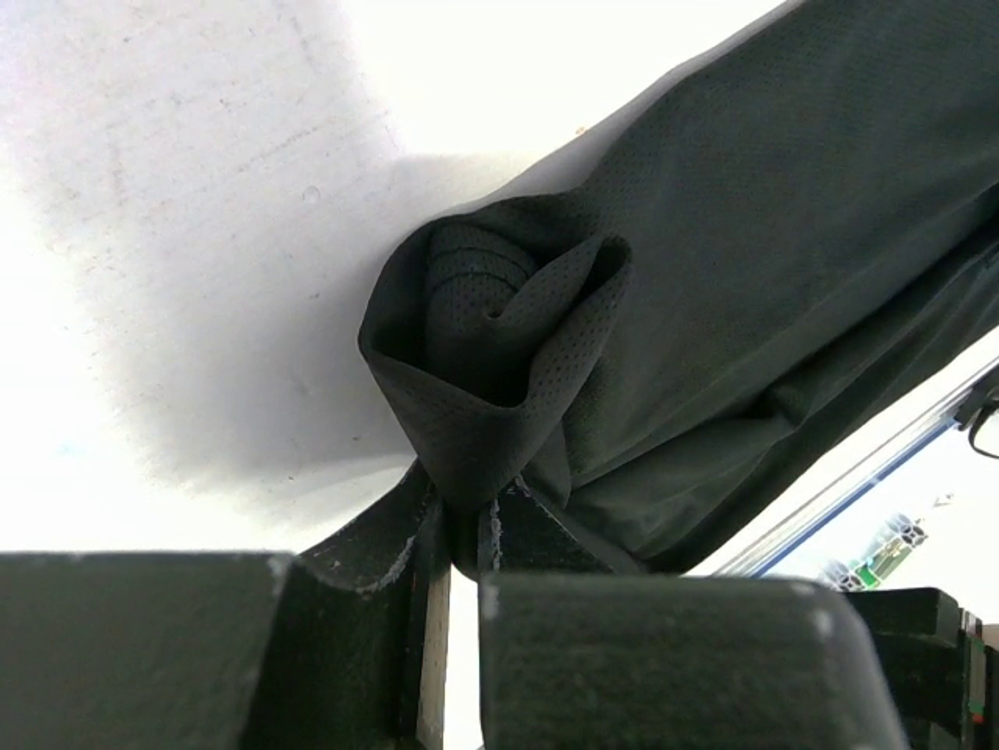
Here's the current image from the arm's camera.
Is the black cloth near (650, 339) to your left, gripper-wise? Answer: No.
